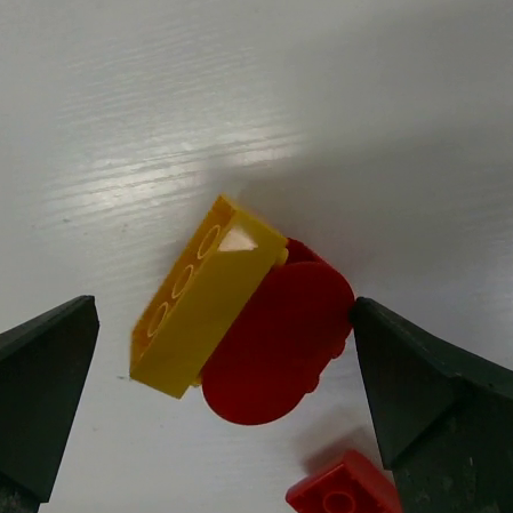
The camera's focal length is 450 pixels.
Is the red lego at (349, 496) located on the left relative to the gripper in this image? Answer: No
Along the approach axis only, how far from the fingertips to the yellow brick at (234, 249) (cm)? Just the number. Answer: 0.7
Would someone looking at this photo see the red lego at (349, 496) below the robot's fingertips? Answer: Yes
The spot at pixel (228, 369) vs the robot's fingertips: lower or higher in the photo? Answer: Lower
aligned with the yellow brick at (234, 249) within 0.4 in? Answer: No
